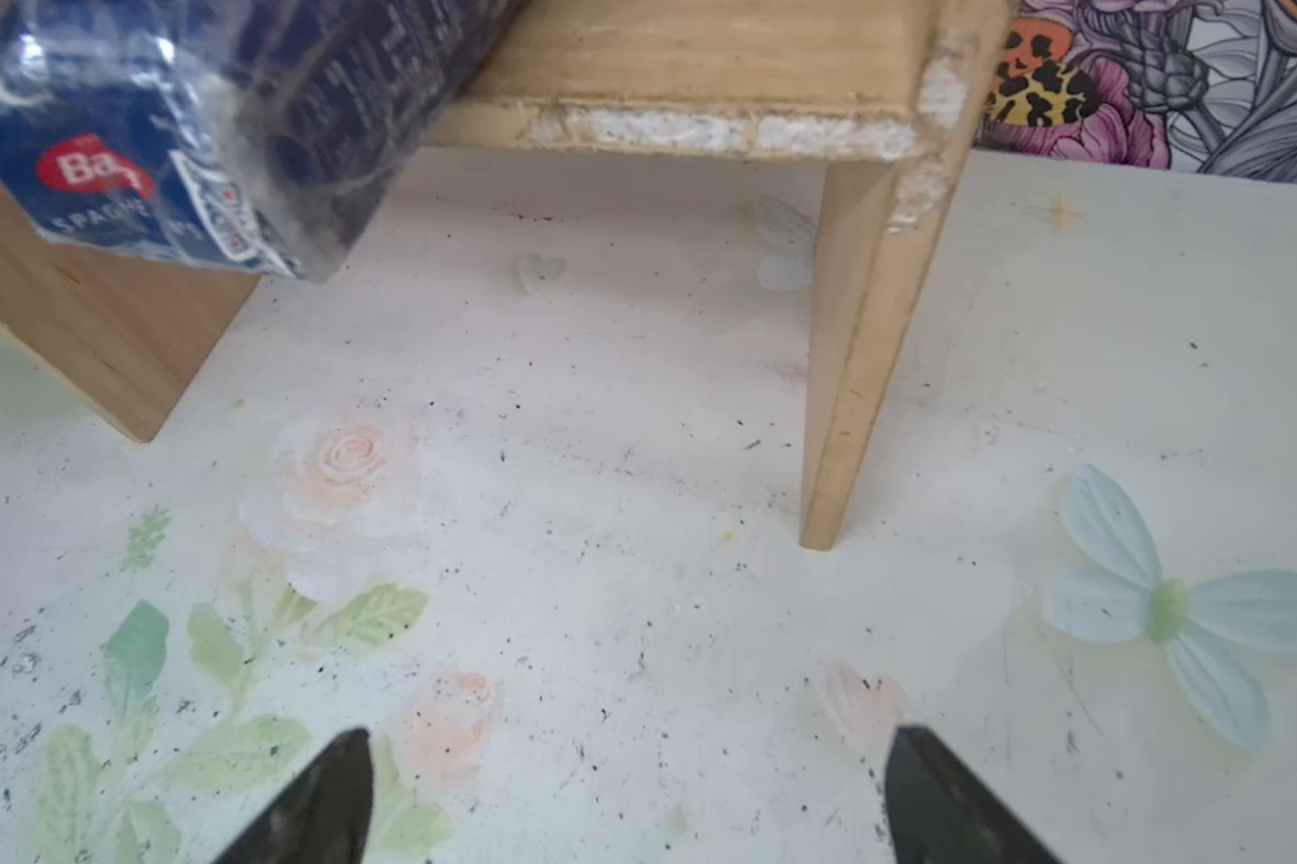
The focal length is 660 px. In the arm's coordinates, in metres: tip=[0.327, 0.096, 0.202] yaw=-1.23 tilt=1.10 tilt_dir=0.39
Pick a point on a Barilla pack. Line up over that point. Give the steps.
Barilla pack: at (200, 90)
Going straight down, the gripper lands at: (679, 853)
Error right in the picture ≈ -0.055 m
Error up in the picture ≈ 0.076 m
Picture right, in the arm's axes = (cos(yaw), sin(yaw)) = (cos(-1.23), sin(-1.23)) = (0.334, -0.942)
Picture up, in the arm's axes = (-sin(yaw), cos(yaw)) = (0.942, 0.334)
Move = error right * picture right + error up * picture up = -0.055 * (0.334, -0.942) + 0.076 * (0.942, 0.334) = (0.053, 0.077) m
Goal = tip + move = (0.327, 0.096) + (0.053, 0.077) = (0.380, 0.173) m
Distance to move = sqrt(0.053^2 + 0.077^2) = 0.093 m
Lined up to begin with (within 0.02 m)? 0.093 >= 0.02, so no
